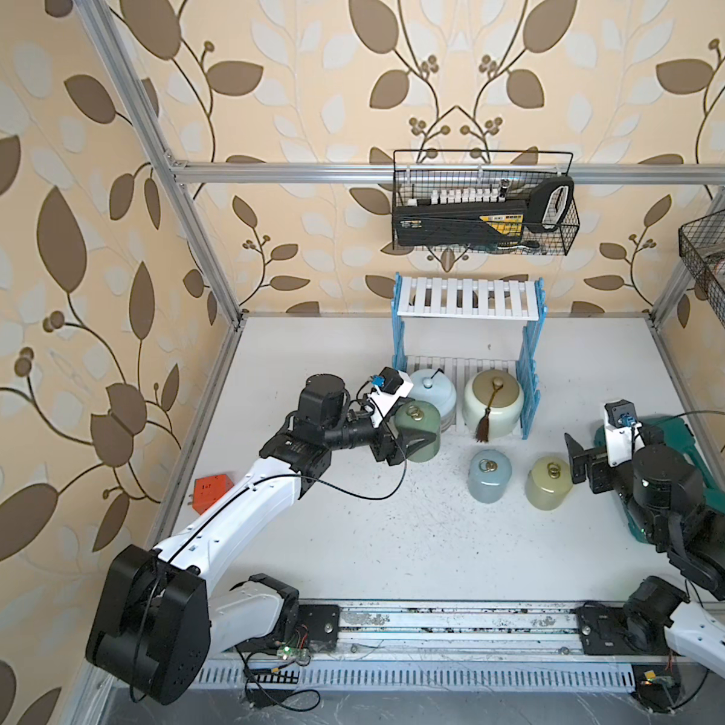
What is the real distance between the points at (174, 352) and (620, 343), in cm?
109.4
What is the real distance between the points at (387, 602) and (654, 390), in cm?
77.1
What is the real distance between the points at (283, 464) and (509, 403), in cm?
48.9
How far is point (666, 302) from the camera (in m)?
1.192
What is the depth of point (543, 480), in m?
0.845
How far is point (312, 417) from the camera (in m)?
0.627
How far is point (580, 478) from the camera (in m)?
0.673
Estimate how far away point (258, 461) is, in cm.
57.8
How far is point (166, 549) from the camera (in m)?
0.443
